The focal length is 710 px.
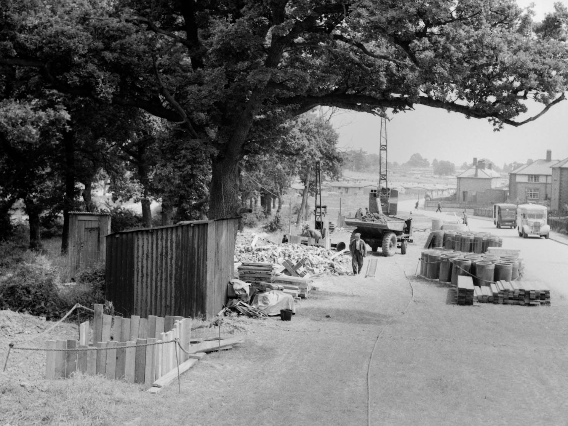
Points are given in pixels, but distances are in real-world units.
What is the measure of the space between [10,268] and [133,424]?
47.7 feet

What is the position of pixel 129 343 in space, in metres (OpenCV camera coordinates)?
(-2.59, 2.19, 11.83)

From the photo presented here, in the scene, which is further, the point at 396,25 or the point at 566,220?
the point at 566,220

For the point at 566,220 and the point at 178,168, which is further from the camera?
the point at 566,220

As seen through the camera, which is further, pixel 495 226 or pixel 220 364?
pixel 495 226

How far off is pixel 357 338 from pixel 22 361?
7563mm

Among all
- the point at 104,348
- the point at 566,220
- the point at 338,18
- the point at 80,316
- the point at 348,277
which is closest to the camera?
the point at 104,348

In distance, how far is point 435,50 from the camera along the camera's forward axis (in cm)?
2010

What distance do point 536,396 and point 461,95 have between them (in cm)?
1146

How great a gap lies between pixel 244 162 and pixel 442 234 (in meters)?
12.1

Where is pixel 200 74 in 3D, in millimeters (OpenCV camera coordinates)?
(-2816, -4697, 24136)

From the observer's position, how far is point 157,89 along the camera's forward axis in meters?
25.5

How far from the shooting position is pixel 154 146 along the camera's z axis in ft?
91.0

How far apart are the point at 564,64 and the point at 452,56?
3.21m

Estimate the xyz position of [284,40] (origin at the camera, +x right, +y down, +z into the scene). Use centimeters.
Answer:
(3, -561, 2310)

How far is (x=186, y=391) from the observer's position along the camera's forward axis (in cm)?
1167

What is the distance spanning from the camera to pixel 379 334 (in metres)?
17.1

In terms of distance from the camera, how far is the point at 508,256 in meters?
29.6

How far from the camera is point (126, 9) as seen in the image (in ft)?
85.0

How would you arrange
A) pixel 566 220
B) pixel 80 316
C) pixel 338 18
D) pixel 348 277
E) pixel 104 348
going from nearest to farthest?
pixel 104 348 < pixel 80 316 < pixel 338 18 < pixel 348 277 < pixel 566 220

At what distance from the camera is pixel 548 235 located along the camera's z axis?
60317mm

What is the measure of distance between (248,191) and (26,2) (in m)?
24.0

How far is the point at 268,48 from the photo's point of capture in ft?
77.1
